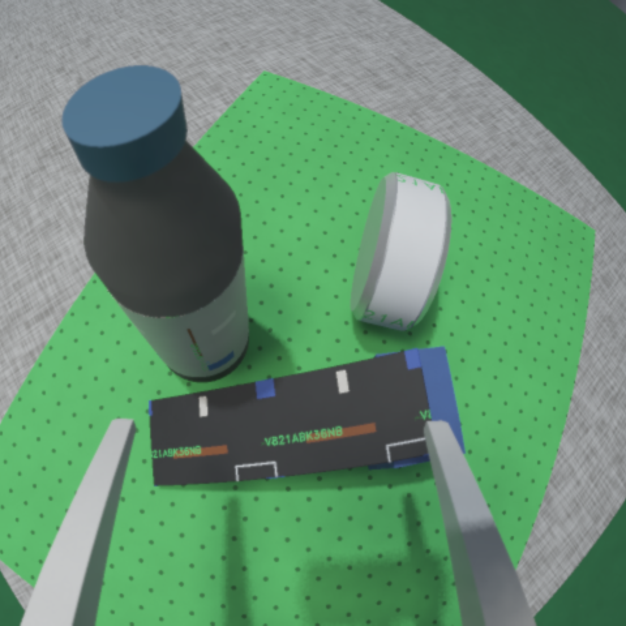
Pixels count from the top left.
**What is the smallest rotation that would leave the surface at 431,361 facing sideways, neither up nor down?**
90 deg

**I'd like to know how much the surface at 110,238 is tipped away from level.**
67 deg

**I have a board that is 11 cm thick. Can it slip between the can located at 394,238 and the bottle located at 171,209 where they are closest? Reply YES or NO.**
NO

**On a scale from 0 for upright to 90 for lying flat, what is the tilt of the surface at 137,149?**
0 deg

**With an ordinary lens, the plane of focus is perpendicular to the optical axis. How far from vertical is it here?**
68 deg

